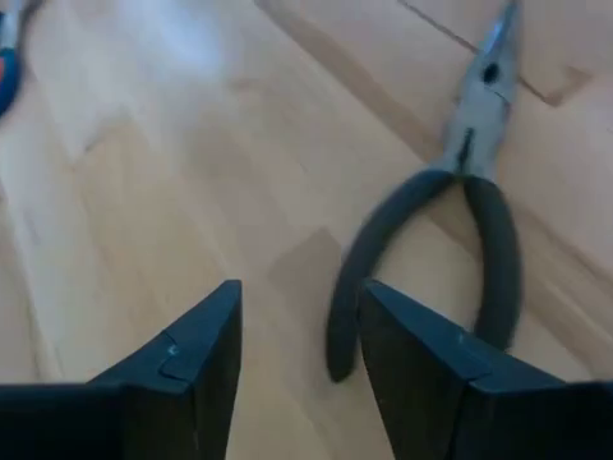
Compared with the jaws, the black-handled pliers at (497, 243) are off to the right.
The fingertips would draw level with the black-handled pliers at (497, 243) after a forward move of 0.024 metres.
